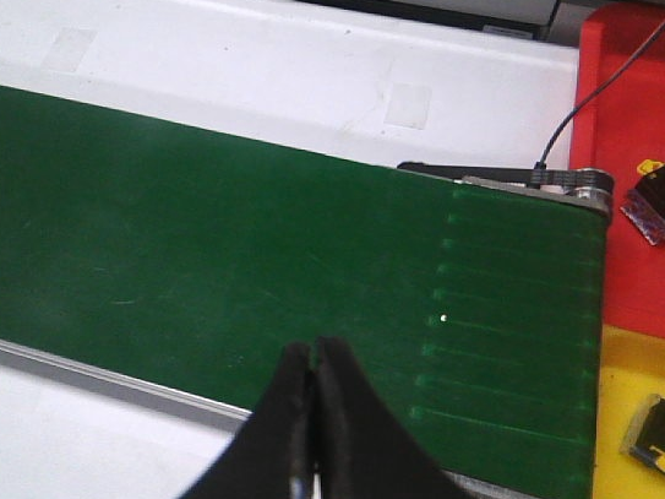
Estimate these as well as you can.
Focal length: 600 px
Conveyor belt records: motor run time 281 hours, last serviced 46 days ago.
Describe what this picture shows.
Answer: A dark gripper reaches over an empty green conveyor belt on a white surface, with red and yellow trays along the right side.
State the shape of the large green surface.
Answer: A long, flat rectangle
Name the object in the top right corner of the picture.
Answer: It is a red tray or bin with a dark object inside it.
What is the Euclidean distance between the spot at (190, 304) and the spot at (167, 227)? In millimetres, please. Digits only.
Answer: 48
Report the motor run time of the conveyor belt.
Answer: The conveyor belt's motor run time is 281 hours.
